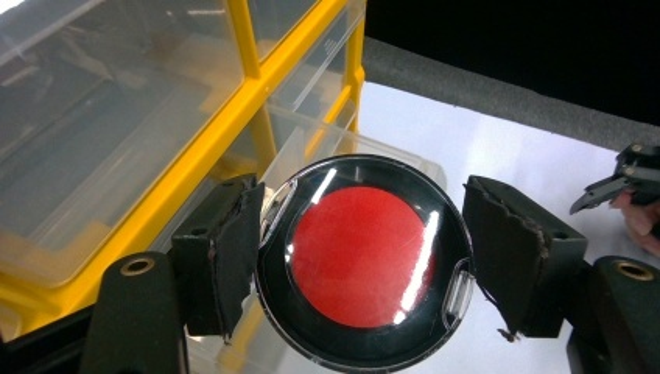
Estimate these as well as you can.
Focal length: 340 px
Query: Tell me if the round disc near (363, 265) is nearer to the camera than 20 centimetres. Return a boolean.
Result: True
Query: what depth is point (84, 75) at
Result: Approx. 9.4 centimetres
Query: Which lies at the greater depth: point (642, 119) or point (408, 181)?
Result: Point (642, 119)
Query: Need to know if point (576, 58) is further from the camera than point (360, 250). Return a boolean.
Result: True
Query: Please report the distance between the lens and point (584, 36).
Result: Approx. 102.9 centimetres
Query: Say the depth of point (122, 28).
Result: Approx. 10.0 centimetres
